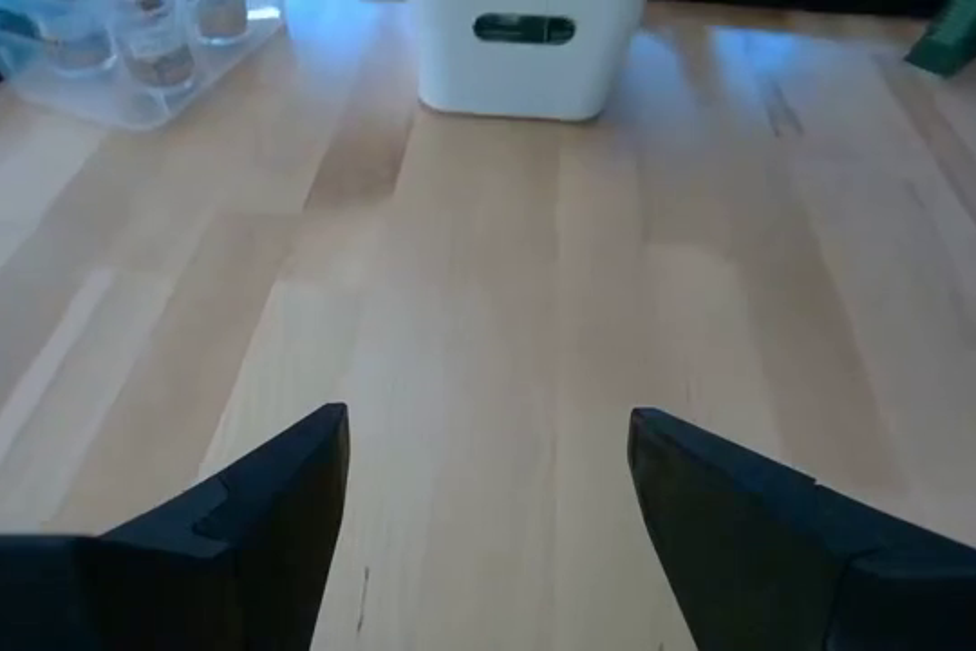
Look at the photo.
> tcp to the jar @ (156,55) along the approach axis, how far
Looks like 30.1 centimeters.
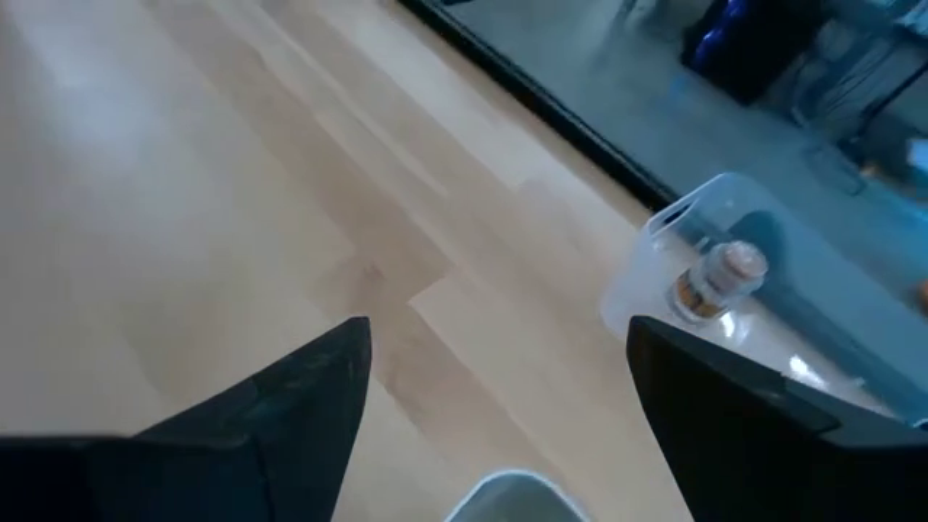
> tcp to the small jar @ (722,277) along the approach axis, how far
Looks like 20.3 centimeters.
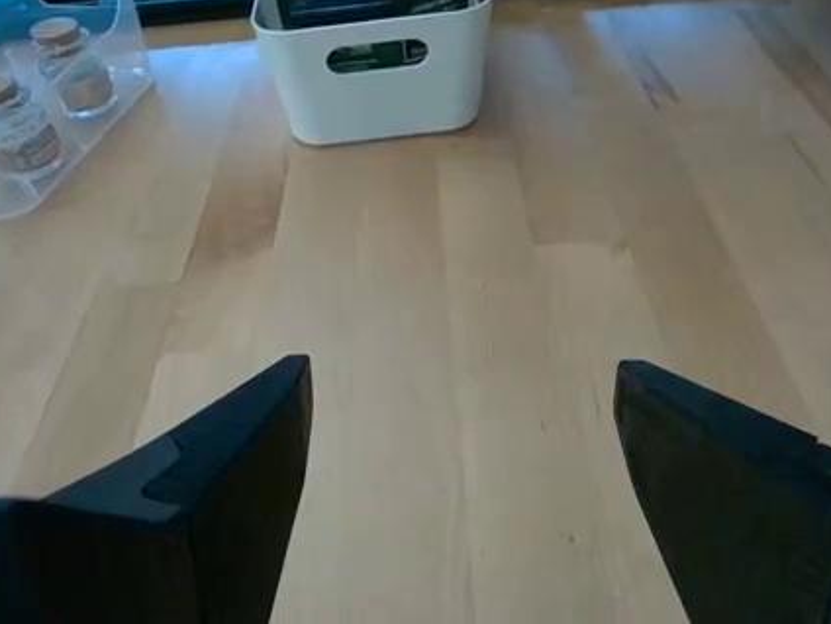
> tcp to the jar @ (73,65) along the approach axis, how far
Looks like 33.3 centimeters.
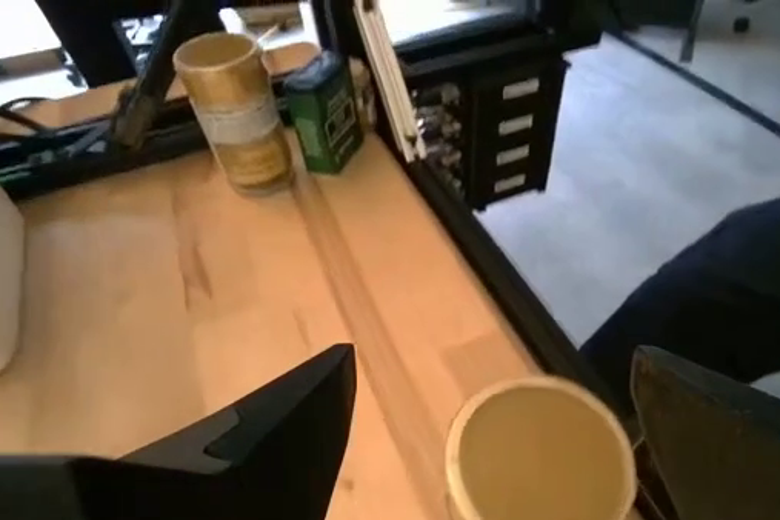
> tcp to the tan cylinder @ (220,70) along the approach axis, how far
Looks like 27.1 centimeters.
